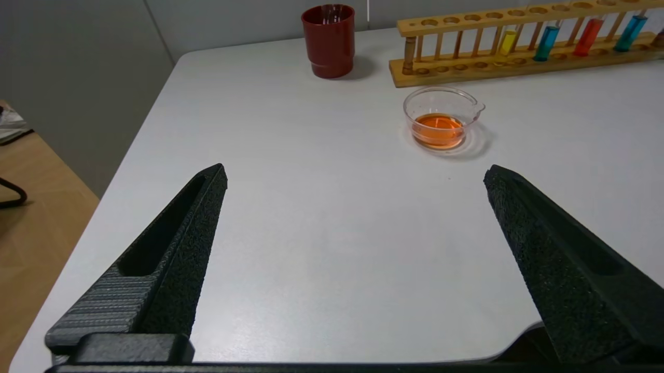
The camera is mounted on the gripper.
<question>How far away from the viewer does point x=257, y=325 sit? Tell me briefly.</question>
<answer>Estimated at 28.0 centimetres.</answer>
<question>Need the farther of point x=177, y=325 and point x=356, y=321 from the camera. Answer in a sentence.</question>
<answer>I think point x=356, y=321.</answer>
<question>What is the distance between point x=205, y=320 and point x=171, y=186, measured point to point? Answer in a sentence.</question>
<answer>They're about 18.8 centimetres apart.</answer>
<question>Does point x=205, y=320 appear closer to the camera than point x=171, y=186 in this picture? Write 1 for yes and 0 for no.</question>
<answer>1</answer>
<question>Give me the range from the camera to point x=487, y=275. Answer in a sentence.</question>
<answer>It's roughly 28.8 centimetres from the lens.</answer>
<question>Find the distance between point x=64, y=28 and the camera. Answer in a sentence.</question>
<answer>I'd say 63.6 centimetres.</answer>
